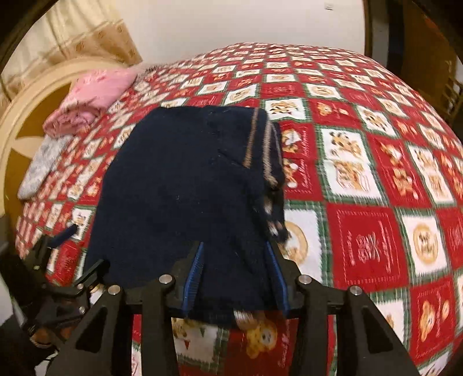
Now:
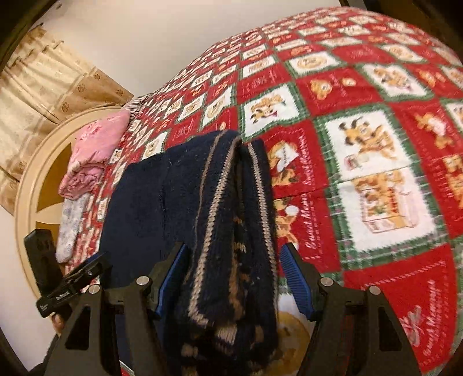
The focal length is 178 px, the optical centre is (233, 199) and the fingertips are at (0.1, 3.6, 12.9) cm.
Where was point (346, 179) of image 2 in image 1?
[329, 158]
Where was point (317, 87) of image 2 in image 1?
[321, 107]
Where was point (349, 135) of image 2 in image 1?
[334, 139]
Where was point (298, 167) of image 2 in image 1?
[300, 145]
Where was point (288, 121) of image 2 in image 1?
[297, 120]
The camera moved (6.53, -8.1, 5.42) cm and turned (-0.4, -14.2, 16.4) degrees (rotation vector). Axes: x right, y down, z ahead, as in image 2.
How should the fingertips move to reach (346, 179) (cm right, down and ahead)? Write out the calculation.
Match in image 1: (329, 158)
Lens distortion: too large to triangulate
Depth ~ 12.1 cm
Right of the camera ~ 9.1 cm
Down from the camera ~ -1.6 cm
Offset = (right, down, depth) - fingertips = (9.1, -1.6, 12.1) - (0.1, 3.6, 12.9) = (9.0, -5.2, -0.8) cm
Between the fingers? no
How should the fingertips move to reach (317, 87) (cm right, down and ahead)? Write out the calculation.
Match in image 1: (321, 107)
Lens distortion: large, but it has little effect on this depth
Without the rotation = (321, 107) rotated by (0.4, 14.2, -16.4) degrees = (347, 60)
Shift in x = 347 - 317 = 30 px
Pixels from centre = 347 - 233 = 114 px
Depth = (focal length * move right - pixels from centre * move ahead) / shift = (178 * 6.53 - 114 * 5.42) / 30 = (1162.34 - 617.88) / 30 = 544.46 / 30 = 18.1 cm
Right of the camera ~ 11.0 cm
Down from the camera ~ -14.7 cm
Offset = (right, down, depth) - fingertips = (11.0, -14.7, 18.1) - (0.1, 3.6, 12.9) = (10.9, -18.3, 5.2) cm
Between the fingers? no
